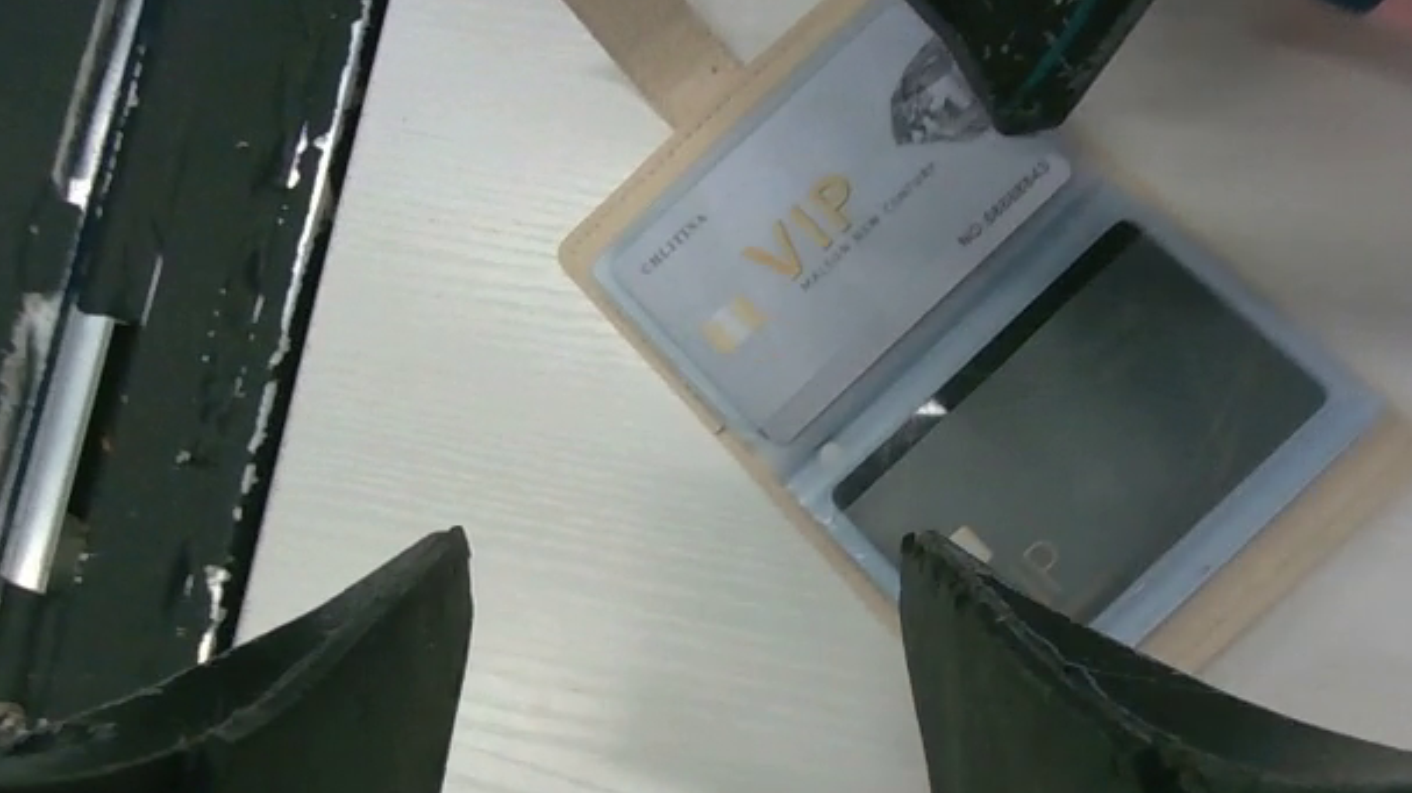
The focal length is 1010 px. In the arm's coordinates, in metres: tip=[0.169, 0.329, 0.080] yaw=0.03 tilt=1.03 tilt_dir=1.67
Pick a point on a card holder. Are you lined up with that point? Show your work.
Card holder: pixel (961, 345)
Going straight down, the gripper lands at: (723, 559)
Gap right in the picture ≈ 0.052 m
Gap up in the picture ≈ 0.044 m
Picture right, in the arm's axes = (cos(yaw), sin(yaw)) = (cos(0.03), sin(0.03)) = (1.000, 0.030)
Picture up, in the arm's axes = (-sin(yaw), cos(yaw)) = (-0.030, 1.000)
Move = gap right · picture right + gap up · picture up = 0.052 · (1.000, 0.030) + 0.044 · (-0.030, 1.000) = (0.051, 0.046) m
Target = tip + move = (0.169, 0.329) + (0.051, 0.046) = (0.220, 0.375) m
Distance to move = √(0.051² + 0.046²) = 0.069 m
Lined up (within 0.02 m)? 0.069 ≥ 0.02, so no
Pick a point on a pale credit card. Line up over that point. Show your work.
Pale credit card: pixel (866, 194)
Going straight down, the gripper lands at: (723, 559)
Gap right in the picture ≈ 0.032 m
Gap up in the picture ≈ 0.077 m
Picture right, in the arm's axes = (cos(yaw), sin(yaw)) = (cos(0.03), sin(0.03)) = (1.000, 0.030)
Picture up, in the arm's axes = (-sin(yaw), cos(yaw)) = (-0.030, 1.000)
Move = gap right · picture right + gap up · picture up = 0.032 · (1.000, 0.030) + 0.077 · (-0.030, 1.000) = (0.030, 0.078) m
Target = tip + move = (0.169, 0.329) + (0.030, 0.078) = (0.199, 0.407) m
Distance to move = √(0.030² + 0.078²) = 0.084 m
Lined up before the move (within 0.02 m)? 0.084 ≥ 0.02, so no
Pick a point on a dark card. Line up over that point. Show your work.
Dark card: pixel (1131, 398)
Going straight down, the gripper lands at: (723, 559)
Gap right in the picture ≈ 0.085 m
Gap up in the picture ≈ 0.031 m
Picture right, in the arm's axes = (cos(yaw), sin(yaw)) = (cos(0.03), sin(0.03)) = (1.000, 0.030)
Picture up, in the arm's axes = (-sin(yaw), cos(yaw)) = (-0.030, 1.000)
Move = gap right · picture right + gap up · picture up = 0.085 · (1.000, 0.030) + 0.031 · (-0.030, 1.000) = (0.084, 0.034) m
Target = tip + move = (0.169, 0.329) + (0.084, 0.034) = (0.253, 0.363) m
Distance to move = √(0.084² + 0.034²) = 0.091 m
Lined up before the move (within 0.02 m)? 0.091 ≥ 0.02, so no
